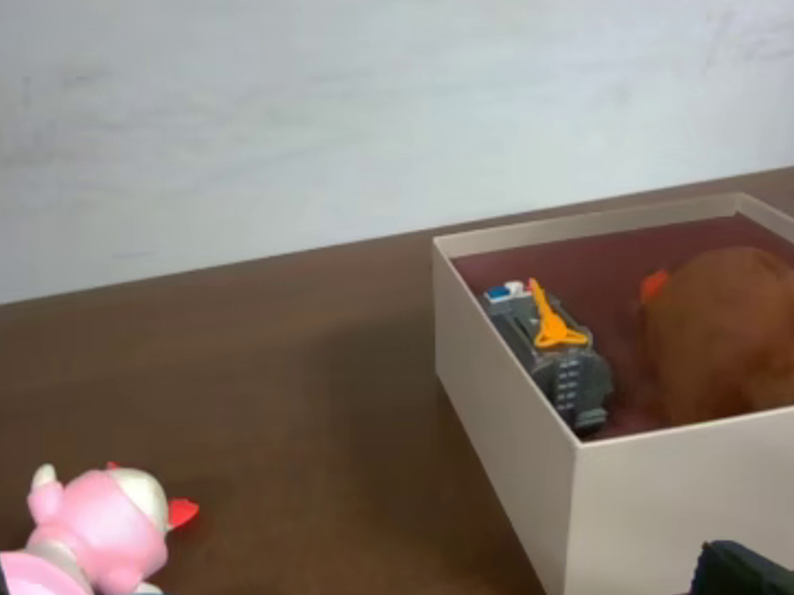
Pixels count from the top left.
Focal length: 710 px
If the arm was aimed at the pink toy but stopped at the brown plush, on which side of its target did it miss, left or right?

right

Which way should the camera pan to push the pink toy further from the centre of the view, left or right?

right

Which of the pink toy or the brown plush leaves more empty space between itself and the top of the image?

the pink toy

